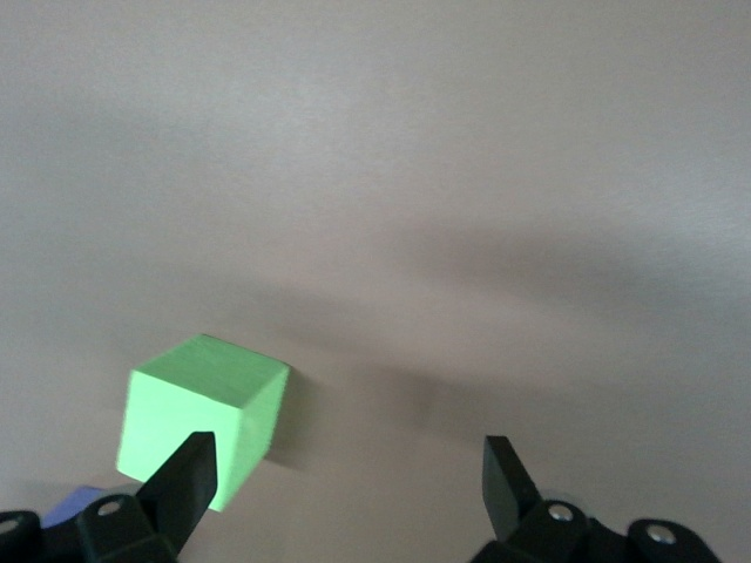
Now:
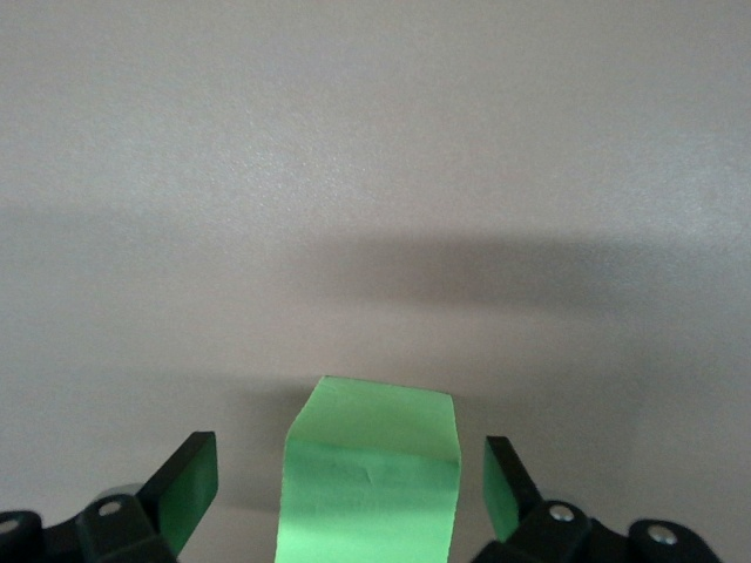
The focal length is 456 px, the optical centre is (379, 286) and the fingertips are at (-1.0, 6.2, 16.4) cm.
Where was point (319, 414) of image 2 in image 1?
[169, 360]
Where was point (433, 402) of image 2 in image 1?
[266, 369]
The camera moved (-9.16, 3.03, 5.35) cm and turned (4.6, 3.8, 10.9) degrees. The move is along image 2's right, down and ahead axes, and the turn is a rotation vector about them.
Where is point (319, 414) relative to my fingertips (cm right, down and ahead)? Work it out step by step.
Match in image 1: (169, 360)
Lens distortion: small
Without the rotation = (169, 360) rotated by (-4.6, -3.8, -10.9) degrees = (149, 445)
Shift in x = 149 − 319 = -170 px
Pixels from centre = 149 − 379 = -230 px
Depth = (focal length × move right − pixels from centre × move ahead) ÷ shift = (456 × (-9.16) − (-230) × 5.35) ÷ (-170) = (-4176.96 − (-1230.5)) ÷ (-170) = -2946.46 ÷ (-170) = 17.3 cm
Right of the camera = (x − centre x) × depth ÷ focal length = (319 − 379) × 17.3 ÷ 456 = -2.3 cm
Down from the camera = (y − centre y) × depth ÷ focal length = (414 − 286) × 17.3 ÷ 456 = 4.9 cm
Offset = (right, down, depth) − fingertips = (-2.3, 4.9, 17.3) − (-1.0, 6.2, 16.4) = (-1.3, -1.3, 0.9) cm
Between the fingers? maybe
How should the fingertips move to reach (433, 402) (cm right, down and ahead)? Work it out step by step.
Match in image 1: (266, 369)
Lens distortion: small
Without the rotation = (266, 369) rotated by (-4.6, -3.8, -10.9) degrees = (253, 433)
Shift in x = 253 − 433 = -180 px
Pixels from centre = 253 − 379 = -126 px
Depth = (focal length × move right − pixels from centre × move ahead) ÷ shift = (456 × (-9.16) − (-126) × 5.35) ÷ (-180) = (-4176.96 − (-674.1)) ÷ (-180) = -3502.86 ÷ (-180) = 19.5 cm
Right of the camera = (x − centre x) × depth ÷ focal length = (433 − 379) × 19.5 ÷ 456 = 2.3 cm
Down from the camera = (y − centre y) × depth ÷ focal length = (402 − 286) × 19.5 ÷ 456 = 5.0 cm
Offset = (right, down, depth) − fingertips = (2.3, 5.0, 19.5) − (-1.0, 6.2, 16.4) = (3.3, -1.2, 3.1) cm
Between the fingers? no
